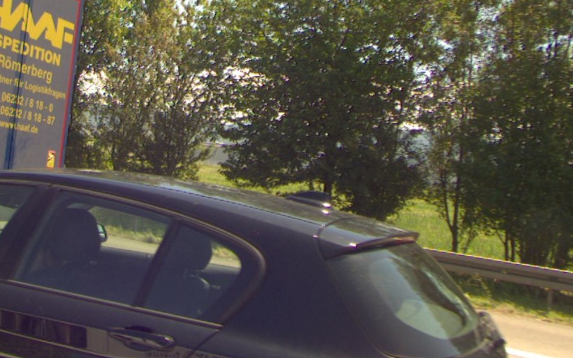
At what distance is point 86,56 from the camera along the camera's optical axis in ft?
30.1

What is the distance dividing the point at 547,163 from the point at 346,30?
19.0 ft

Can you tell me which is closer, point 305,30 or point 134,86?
point 305,30

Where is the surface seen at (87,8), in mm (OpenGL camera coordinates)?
(-2690, 2233, -9114)

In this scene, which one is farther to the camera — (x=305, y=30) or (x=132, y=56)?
(x=132, y=56)

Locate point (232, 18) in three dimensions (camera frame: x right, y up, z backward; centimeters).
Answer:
(-147, 411, -1851)

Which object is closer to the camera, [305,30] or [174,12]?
[305,30]

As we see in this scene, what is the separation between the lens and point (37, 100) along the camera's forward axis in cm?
831

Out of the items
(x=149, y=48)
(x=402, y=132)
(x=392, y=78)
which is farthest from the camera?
(x=149, y=48)

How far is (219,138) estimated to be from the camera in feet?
65.2

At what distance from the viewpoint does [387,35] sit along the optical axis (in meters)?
17.7

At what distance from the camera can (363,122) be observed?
1781cm

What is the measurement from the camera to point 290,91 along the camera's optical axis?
17919mm

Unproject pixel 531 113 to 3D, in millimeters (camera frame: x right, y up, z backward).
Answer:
(4948, 1319, -15706)

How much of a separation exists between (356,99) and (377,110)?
66cm

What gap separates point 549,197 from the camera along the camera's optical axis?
15.4 metres

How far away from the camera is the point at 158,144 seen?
1976 cm

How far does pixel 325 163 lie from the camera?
58.7 feet

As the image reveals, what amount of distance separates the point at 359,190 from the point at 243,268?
1524 cm

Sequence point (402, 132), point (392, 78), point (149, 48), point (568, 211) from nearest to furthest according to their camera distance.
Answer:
point (568, 211) < point (392, 78) < point (402, 132) < point (149, 48)

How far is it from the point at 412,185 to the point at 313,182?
2.45 metres

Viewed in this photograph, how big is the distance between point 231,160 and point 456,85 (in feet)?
20.1

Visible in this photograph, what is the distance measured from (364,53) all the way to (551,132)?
19.8ft
